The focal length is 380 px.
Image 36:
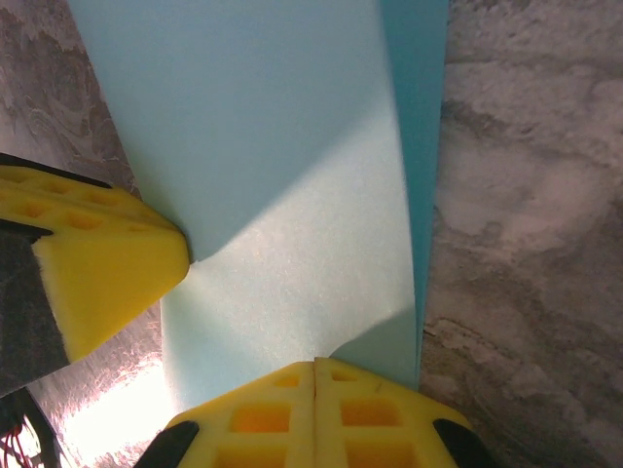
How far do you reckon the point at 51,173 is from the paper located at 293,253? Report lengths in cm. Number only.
9

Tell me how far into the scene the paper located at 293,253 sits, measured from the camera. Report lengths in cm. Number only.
9

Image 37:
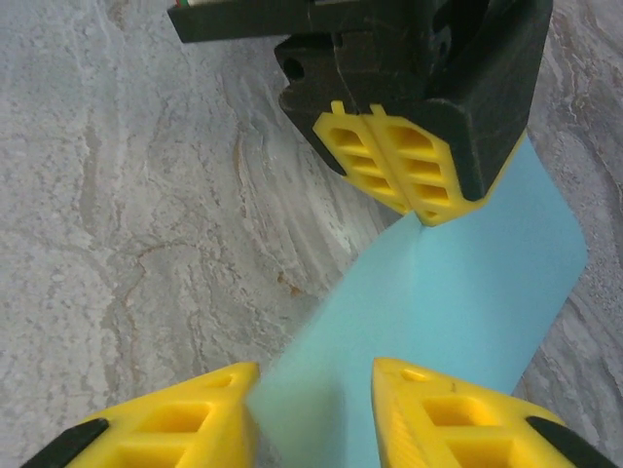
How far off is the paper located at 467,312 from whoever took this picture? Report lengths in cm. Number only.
15

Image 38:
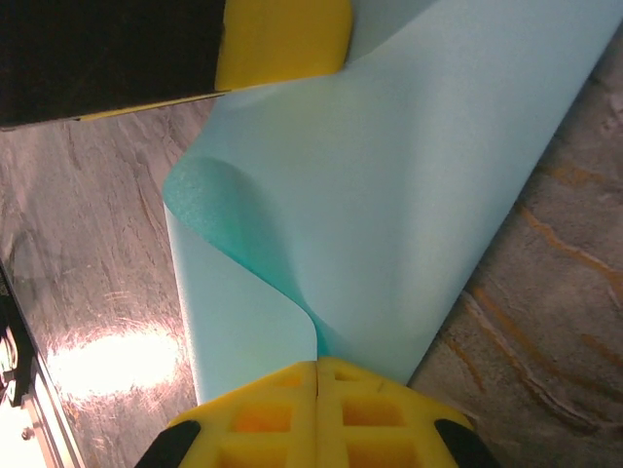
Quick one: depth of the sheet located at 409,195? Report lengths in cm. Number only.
8

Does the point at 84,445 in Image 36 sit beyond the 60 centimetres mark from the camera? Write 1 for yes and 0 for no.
0

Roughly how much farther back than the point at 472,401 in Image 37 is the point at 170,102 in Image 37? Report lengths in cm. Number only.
10

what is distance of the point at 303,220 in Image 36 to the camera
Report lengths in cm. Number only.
9

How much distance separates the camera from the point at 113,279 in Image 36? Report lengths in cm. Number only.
10

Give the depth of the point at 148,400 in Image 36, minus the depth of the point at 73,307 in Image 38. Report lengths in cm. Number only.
-7

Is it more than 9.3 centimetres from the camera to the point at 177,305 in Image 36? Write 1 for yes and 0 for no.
1

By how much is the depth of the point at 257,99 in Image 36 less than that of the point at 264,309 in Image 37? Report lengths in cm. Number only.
6

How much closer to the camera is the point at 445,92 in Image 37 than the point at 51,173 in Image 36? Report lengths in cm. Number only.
5

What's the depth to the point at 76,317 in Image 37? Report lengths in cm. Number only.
12

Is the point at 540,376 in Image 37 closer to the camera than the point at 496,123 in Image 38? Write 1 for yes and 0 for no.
0

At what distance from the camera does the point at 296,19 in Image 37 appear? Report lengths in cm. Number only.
7

